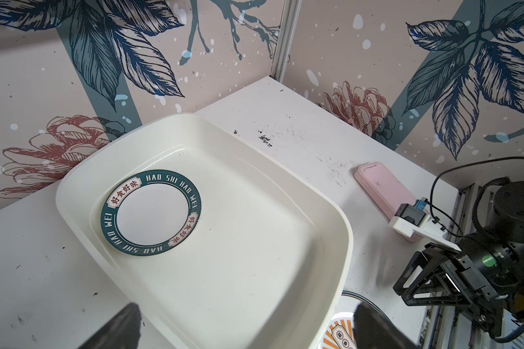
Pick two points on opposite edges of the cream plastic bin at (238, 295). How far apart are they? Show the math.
Real size ≈ 46.8 cm
Edge pixels: (118, 139), (319, 339)
Apparent size = sqrt((319 - 118)^2 + (339 - 139)^2) = 284 px
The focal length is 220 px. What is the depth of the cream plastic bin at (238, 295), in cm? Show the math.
Distance = focal length * real size / apparent size = 220 * 46.8 / 284 = 36.3 cm
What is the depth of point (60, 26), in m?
0.36
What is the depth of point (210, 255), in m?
0.41
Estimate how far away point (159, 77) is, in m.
0.54
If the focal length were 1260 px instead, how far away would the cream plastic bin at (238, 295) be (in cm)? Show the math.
Distance = focal length * real size / apparent size = 1260 * 46.8 / 284 = 207.6 cm
